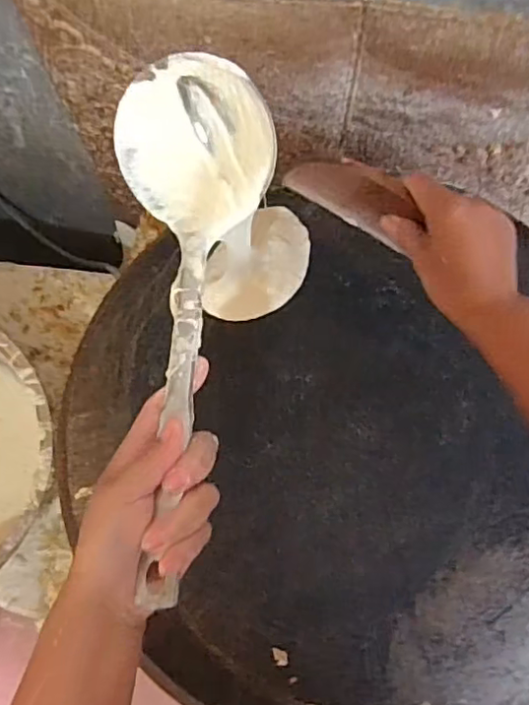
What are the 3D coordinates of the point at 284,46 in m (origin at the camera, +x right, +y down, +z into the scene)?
(0.020, -0.287, 0.608)

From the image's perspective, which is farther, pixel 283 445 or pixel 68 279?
pixel 68 279

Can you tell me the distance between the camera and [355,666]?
19.06 inches

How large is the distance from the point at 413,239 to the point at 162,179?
199 millimetres

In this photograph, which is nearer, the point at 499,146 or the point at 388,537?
the point at 388,537

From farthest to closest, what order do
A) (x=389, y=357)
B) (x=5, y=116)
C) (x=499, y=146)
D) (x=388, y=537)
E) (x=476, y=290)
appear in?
(x=5, y=116), (x=499, y=146), (x=389, y=357), (x=388, y=537), (x=476, y=290)

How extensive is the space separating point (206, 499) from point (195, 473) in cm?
1.9

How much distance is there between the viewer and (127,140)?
439mm

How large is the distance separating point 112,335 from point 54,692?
0.335m

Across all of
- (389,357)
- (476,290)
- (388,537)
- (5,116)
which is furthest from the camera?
(5,116)

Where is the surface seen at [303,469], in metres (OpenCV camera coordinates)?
(0.036, 0.108, 0.532)

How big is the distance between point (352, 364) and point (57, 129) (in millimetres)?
565

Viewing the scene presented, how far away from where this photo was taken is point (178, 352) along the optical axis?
1.359 feet

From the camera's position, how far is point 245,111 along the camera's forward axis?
43.5 centimetres

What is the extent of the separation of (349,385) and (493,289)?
6.33 inches

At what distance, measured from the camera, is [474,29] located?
56.4 cm

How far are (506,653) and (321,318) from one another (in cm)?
33.9

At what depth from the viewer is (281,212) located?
1.945ft

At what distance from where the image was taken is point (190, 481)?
36.8 cm

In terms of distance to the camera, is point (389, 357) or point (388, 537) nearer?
point (388, 537)

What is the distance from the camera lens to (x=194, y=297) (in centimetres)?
42.6

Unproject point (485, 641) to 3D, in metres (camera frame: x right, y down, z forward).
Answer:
(0.189, 0.250, 0.489)

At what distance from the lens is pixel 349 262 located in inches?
23.61
